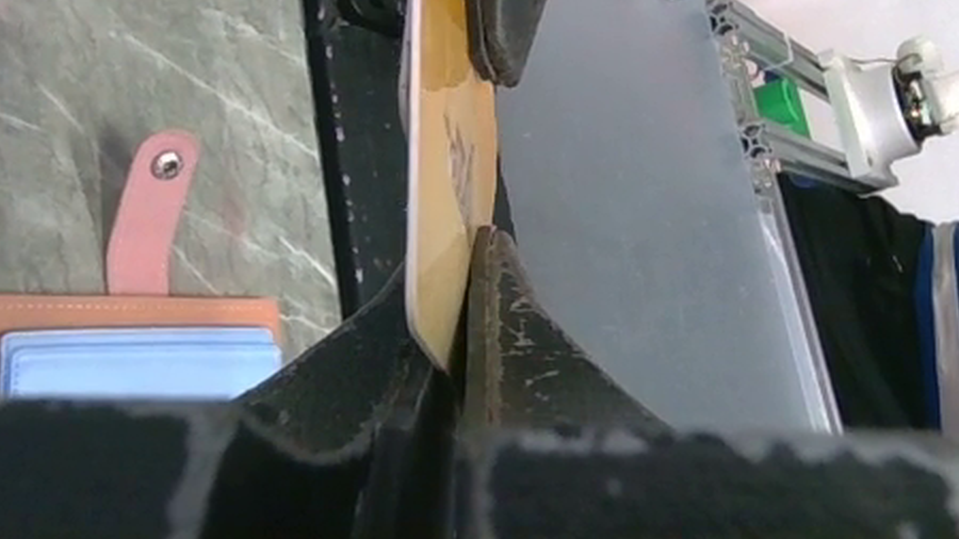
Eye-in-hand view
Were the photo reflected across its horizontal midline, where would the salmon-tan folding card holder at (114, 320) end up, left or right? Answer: left
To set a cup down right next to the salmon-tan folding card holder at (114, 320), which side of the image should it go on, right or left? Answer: left
